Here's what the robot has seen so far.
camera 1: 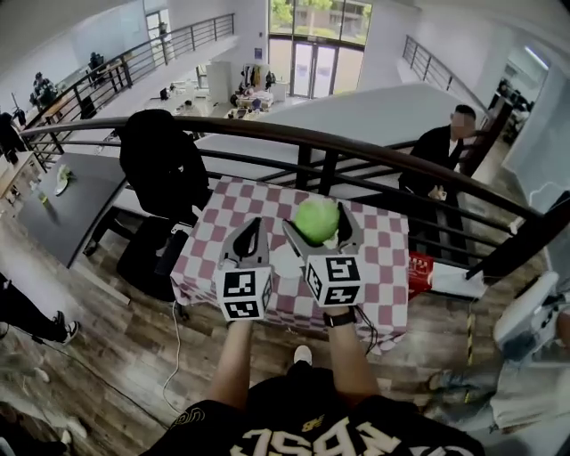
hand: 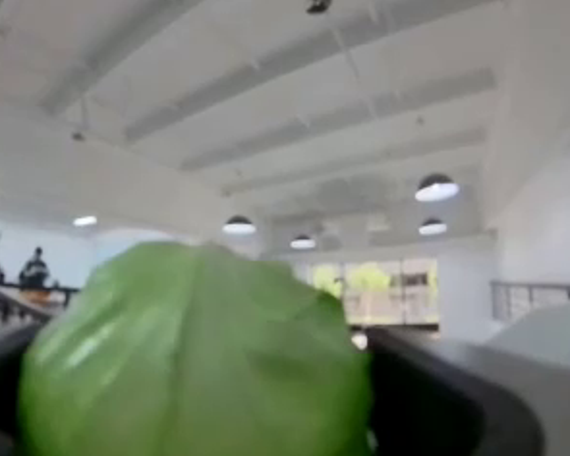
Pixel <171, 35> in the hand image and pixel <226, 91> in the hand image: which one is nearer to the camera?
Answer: Pixel <171, 35> in the hand image.
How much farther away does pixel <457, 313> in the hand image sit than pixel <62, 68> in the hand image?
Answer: 11.5 ft.
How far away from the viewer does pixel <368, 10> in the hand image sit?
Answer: 7.9 ft.
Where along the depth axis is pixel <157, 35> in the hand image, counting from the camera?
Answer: 6.9 ft.
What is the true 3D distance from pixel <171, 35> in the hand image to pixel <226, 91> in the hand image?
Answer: 3.8 ft.
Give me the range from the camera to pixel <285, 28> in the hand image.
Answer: 8.4 ft.
